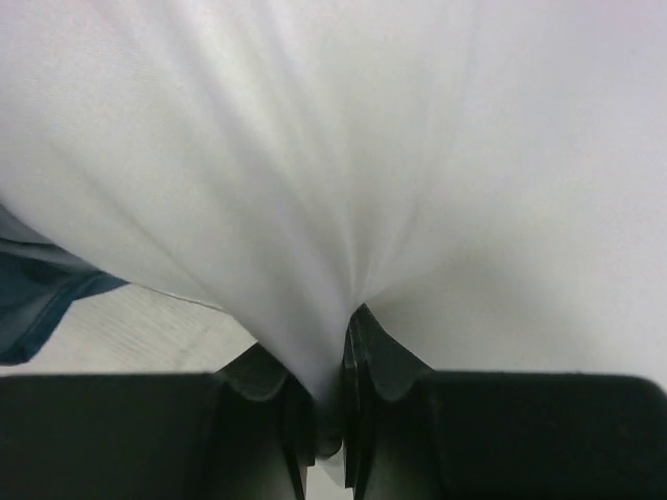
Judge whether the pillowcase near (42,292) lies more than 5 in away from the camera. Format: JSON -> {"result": true}
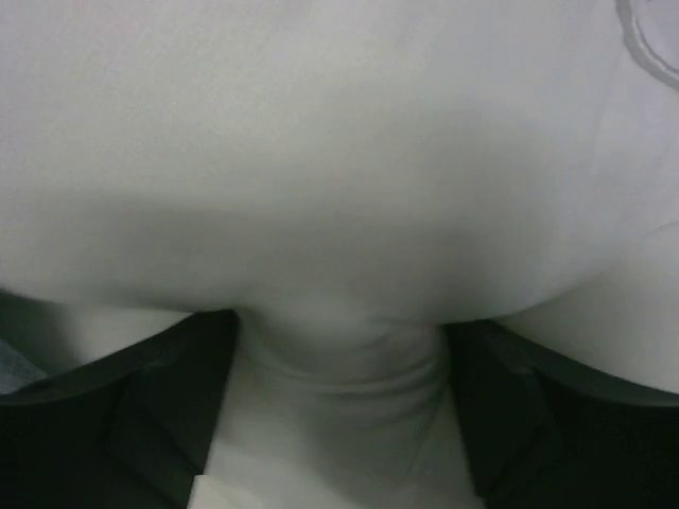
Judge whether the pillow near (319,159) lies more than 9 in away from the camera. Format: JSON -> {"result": false}
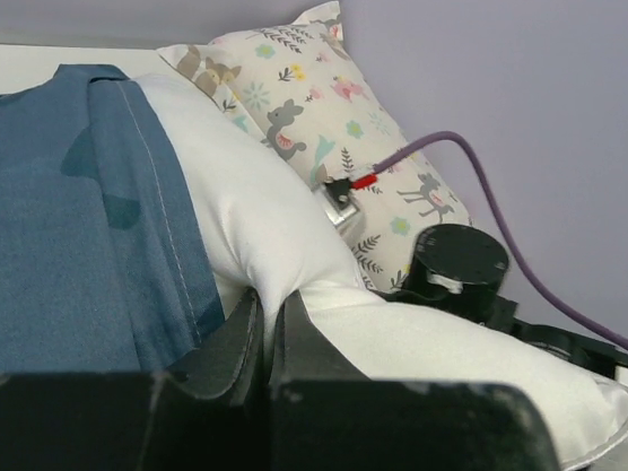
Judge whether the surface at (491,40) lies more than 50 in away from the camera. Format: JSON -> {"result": false}
